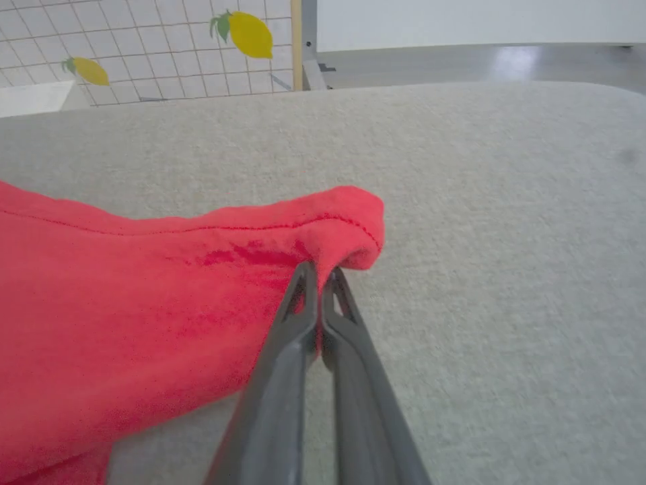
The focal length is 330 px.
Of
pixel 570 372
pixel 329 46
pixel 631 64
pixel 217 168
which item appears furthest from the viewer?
pixel 631 64

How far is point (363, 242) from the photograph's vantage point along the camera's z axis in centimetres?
13.6

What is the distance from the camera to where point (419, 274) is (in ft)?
0.509

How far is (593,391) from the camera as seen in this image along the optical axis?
0.433 ft

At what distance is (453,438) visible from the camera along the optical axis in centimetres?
11.8

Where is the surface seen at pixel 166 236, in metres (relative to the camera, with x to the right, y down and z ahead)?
(-0.074, -0.003, 0.152)

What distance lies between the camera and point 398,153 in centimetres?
20.7

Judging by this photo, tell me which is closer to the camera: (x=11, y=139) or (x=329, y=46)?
(x=11, y=139)

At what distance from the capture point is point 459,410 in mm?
123

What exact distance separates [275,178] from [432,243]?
0.091 meters

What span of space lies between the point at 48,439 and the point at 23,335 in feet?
0.146

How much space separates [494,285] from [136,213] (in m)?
0.178

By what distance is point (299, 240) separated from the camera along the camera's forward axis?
14.5 cm

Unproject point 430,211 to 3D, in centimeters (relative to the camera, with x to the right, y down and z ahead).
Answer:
(5.7, -1.6, 17.9)

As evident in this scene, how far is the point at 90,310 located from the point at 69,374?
0.085 feet

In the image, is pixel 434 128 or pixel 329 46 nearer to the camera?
pixel 434 128

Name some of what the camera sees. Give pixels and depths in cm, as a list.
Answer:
- tiled wall (77, 41): 59.5 cm

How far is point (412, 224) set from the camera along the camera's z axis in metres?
0.173
